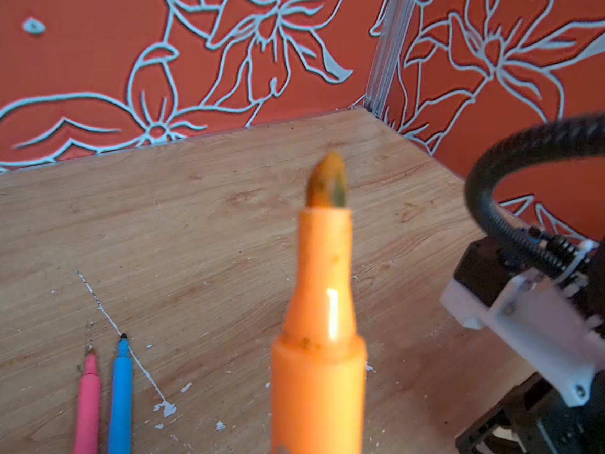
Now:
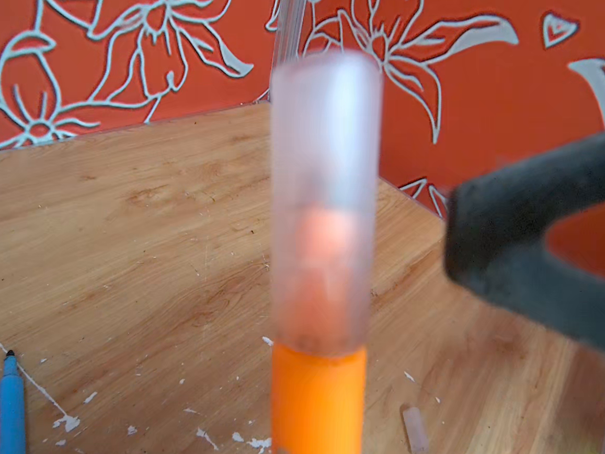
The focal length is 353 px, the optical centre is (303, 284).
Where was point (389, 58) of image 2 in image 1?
[504, 63]
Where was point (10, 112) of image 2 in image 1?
[136, 115]
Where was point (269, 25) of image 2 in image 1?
[372, 31]
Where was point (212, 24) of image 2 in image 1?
[318, 31]
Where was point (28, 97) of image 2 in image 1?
[151, 101]
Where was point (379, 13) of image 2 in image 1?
[497, 15]
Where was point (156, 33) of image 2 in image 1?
[265, 41]
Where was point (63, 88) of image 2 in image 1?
[180, 94]
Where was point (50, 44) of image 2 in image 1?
[175, 54]
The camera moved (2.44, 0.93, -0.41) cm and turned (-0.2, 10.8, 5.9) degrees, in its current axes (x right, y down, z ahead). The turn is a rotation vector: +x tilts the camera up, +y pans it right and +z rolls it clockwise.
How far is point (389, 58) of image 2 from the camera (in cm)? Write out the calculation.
Same point in image 1: (504, 63)
Lens distortion: small, but non-square pixels can throw off triangulation
Estimated depth ≈ 60.8 cm
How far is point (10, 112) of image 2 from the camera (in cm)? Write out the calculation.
Same point in image 1: (136, 115)
Lens distortion: small, but non-square pixels can throw off triangulation
Estimated depth ≈ 45.7 cm
